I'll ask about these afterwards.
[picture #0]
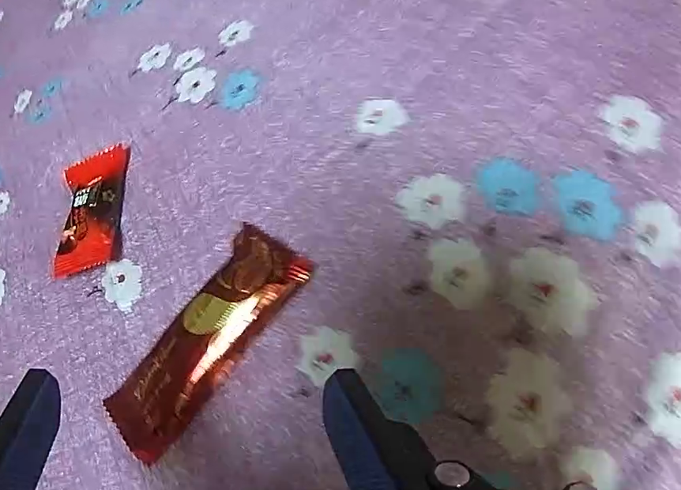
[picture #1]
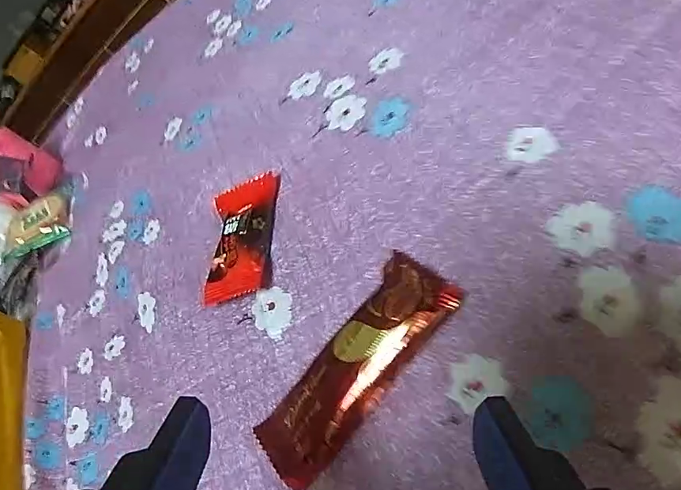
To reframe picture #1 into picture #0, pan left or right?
right
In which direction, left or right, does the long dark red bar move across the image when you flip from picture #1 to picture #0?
left
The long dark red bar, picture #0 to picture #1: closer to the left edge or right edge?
right edge
